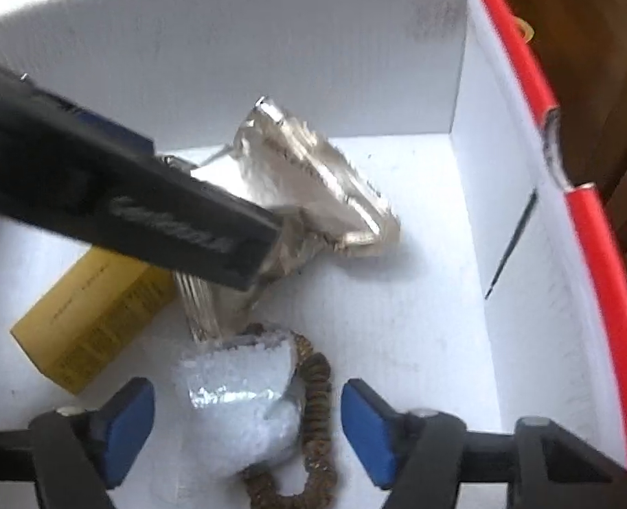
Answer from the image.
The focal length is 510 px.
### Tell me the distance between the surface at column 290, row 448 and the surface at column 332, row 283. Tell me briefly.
~77 mm

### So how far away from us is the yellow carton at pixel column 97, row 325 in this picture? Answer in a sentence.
It's 192 mm away.

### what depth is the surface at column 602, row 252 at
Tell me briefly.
Roughly 111 mm.

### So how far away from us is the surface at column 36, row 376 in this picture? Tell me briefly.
Maybe 211 mm.

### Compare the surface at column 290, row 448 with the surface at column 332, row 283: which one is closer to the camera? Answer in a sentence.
The closer one is the surface at column 290, row 448.

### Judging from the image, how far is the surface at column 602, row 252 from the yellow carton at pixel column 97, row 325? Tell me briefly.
approx 180 mm

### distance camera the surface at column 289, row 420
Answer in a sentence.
The depth is 172 mm.

